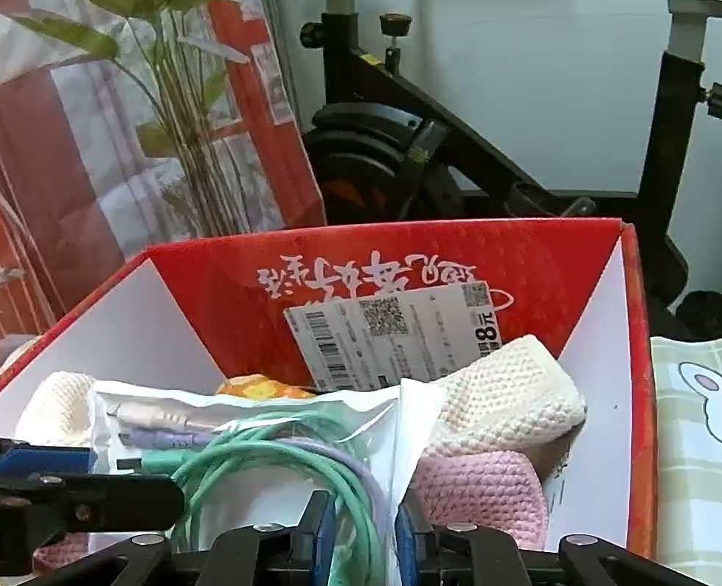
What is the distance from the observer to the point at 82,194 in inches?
26.55

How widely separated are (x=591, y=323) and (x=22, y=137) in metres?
0.673

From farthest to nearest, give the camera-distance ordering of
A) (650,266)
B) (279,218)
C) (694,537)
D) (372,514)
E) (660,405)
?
(279,218) > (650,266) > (660,405) > (694,537) > (372,514)

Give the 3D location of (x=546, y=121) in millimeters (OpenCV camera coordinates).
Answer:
(386, -374, 1088)

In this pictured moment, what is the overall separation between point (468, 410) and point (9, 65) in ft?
2.247

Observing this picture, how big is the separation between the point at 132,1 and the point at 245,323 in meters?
0.605

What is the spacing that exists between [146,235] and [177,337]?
448 mm

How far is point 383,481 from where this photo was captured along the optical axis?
0.132 metres

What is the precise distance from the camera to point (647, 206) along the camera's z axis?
78.1 cm

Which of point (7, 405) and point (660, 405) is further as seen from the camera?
point (660, 405)

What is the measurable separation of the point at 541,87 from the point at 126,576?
117.2 cm

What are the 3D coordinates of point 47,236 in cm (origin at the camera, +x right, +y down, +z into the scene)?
(-40.8, -8.6, 63.9)

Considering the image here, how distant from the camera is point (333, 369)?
1.166 ft

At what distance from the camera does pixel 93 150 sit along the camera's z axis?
67.7cm

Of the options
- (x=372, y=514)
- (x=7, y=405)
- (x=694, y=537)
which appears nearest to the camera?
(x=372, y=514)

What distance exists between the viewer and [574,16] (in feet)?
3.091

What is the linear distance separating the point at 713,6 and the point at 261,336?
2.408 feet

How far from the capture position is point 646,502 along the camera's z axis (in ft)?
0.377

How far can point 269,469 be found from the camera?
147 mm

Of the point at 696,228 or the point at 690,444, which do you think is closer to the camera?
the point at 690,444

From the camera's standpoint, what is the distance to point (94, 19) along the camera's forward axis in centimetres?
63.6

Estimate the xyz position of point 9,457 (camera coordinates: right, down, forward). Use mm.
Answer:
(-140, 60, 180)
